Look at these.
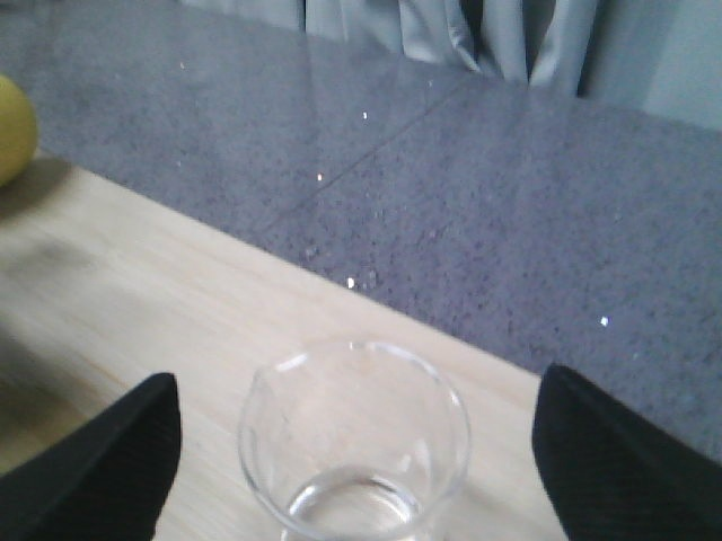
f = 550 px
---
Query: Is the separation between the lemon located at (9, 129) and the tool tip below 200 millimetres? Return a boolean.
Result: false
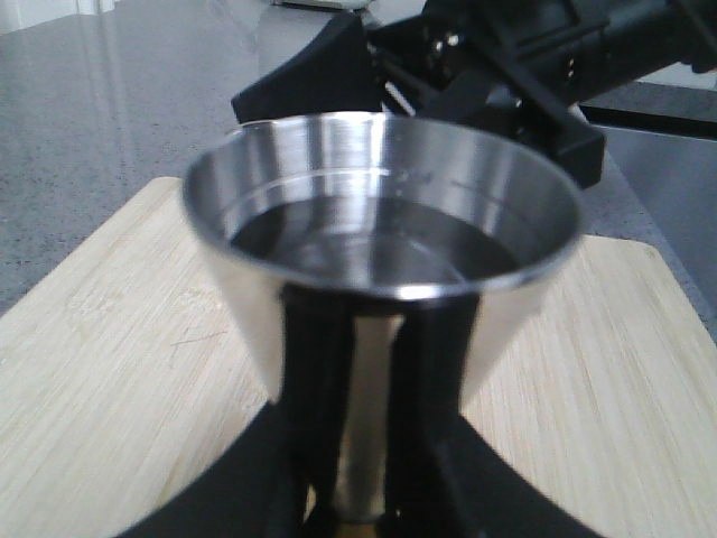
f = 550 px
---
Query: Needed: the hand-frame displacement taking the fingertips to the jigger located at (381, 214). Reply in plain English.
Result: For the tool tip to get to the jigger located at (381, 214), move it 4 millimetres to the right, 46 millimetres up and 15 millimetres back.
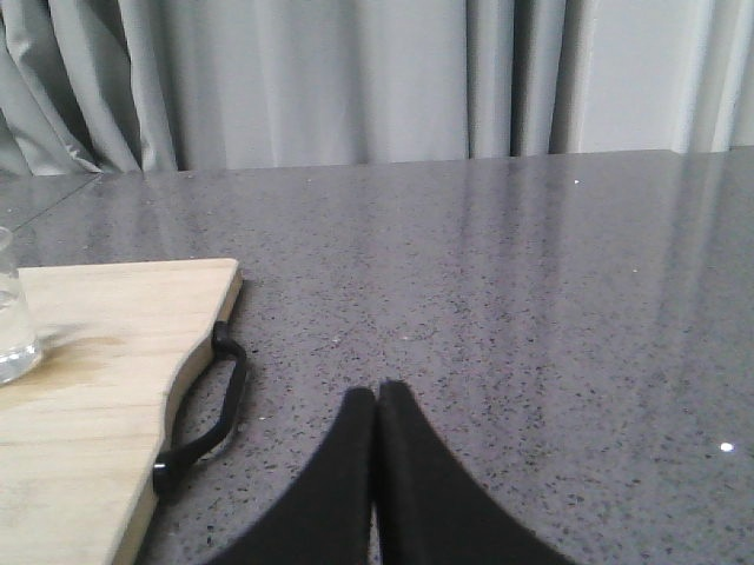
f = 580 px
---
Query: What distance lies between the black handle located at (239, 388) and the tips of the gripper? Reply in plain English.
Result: The gap between the jaw tips and the black handle located at (239, 388) is about 164 millimetres.
